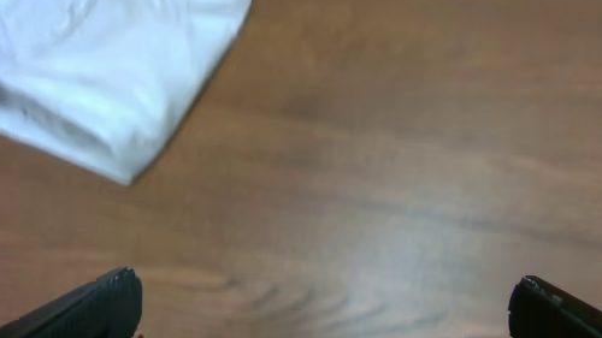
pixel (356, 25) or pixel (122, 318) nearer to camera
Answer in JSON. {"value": "pixel (122, 318)"}
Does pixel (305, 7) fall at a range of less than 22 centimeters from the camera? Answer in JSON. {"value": false}
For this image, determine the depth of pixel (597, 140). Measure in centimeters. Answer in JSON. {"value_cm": 38.0}
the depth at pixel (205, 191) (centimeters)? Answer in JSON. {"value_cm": 37.8}
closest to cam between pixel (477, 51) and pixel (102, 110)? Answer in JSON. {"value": "pixel (102, 110)"}
